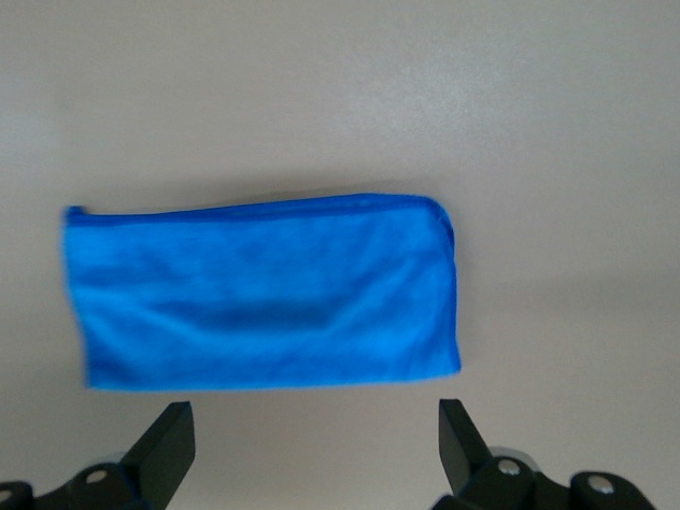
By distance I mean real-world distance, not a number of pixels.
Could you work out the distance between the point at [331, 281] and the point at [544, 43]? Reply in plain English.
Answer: I'd say 22.1 cm.
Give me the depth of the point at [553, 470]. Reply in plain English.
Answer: Its depth is about 35.7 cm.
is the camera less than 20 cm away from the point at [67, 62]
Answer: No
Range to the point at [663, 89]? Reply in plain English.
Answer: The point at [663, 89] sits about 28.3 cm away.
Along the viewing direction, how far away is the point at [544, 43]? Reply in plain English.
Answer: 27.9 cm from the camera.
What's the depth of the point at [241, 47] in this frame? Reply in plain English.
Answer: 28.9 cm or so.
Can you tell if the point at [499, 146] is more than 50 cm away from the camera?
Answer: No
